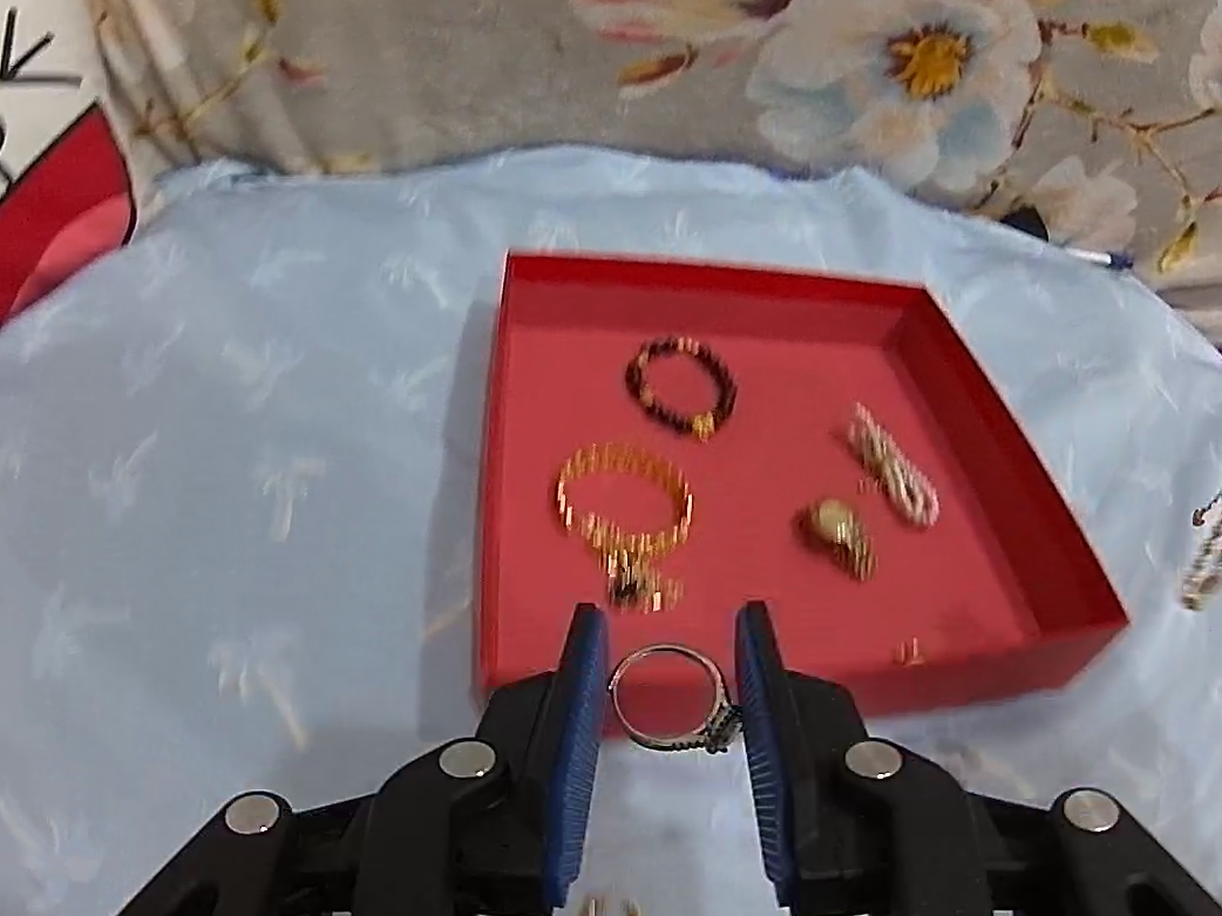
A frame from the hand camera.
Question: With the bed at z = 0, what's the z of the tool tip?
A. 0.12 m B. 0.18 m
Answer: A. 0.12 m

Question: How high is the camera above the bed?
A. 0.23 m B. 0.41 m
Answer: A. 0.23 m

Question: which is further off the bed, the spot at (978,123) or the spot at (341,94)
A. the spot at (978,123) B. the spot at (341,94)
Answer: A. the spot at (978,123)

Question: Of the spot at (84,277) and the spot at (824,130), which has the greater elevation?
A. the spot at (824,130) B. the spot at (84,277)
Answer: A. the spot at (824,130)

